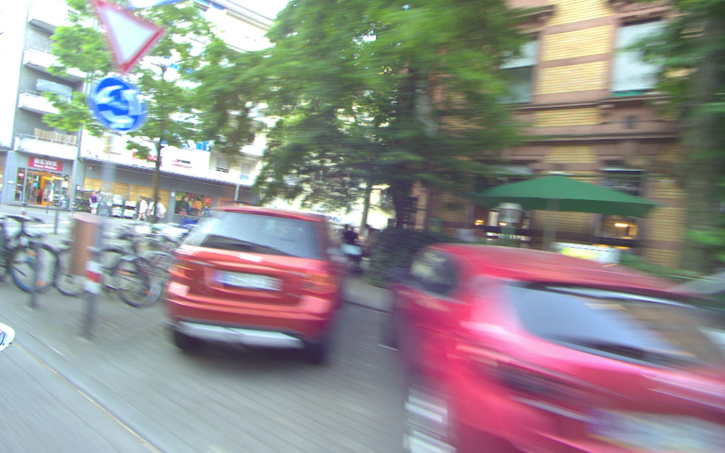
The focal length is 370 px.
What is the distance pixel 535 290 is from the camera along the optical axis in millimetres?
2061

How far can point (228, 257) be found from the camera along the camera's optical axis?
3518 mm

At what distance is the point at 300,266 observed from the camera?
140 inches

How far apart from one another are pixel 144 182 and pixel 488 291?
3118 cm

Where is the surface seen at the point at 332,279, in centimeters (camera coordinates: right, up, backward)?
(-33, -43, -382)

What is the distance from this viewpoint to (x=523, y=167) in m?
11.2

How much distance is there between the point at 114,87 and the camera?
4.21 metres

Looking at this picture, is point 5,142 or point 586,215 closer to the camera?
point 586,215

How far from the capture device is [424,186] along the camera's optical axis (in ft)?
22.4

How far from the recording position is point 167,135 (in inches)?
429

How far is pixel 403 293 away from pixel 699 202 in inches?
245

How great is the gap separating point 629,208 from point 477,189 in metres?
3.58

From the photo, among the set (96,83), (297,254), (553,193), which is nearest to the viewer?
(297,254)

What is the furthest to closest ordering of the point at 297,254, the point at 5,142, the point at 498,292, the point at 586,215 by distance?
the point at 5,142, the point at 586,215, the point at 297,254, the point at 498,292

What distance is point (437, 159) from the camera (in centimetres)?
722

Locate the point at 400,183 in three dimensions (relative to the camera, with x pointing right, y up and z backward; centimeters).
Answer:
(81, 115, -837)

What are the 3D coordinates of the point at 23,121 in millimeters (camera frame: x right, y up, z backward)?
(-22769, 7421, -24948)

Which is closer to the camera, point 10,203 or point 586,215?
point 586,215

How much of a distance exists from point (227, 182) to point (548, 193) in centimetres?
2599

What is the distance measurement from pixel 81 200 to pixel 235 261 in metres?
28.5

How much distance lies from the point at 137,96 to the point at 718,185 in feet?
30.2

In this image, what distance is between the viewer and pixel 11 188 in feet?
81.0

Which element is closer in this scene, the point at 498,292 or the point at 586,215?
the point at 498,292
